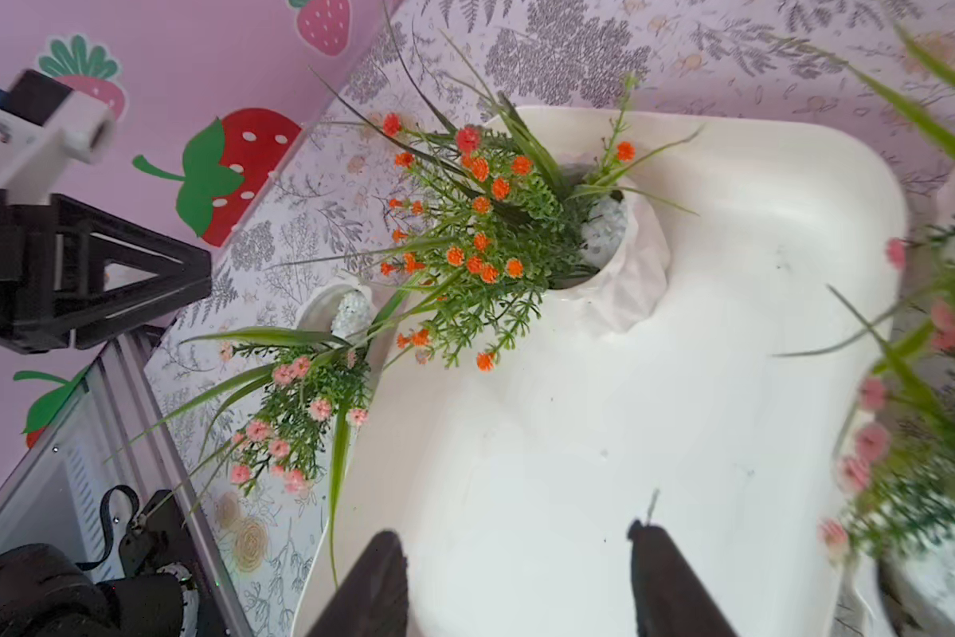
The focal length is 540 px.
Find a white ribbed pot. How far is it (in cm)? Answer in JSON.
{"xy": [621, 293], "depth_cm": 30.5}
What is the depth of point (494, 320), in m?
0.28
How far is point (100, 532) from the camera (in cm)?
52.2
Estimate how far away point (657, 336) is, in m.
0.34
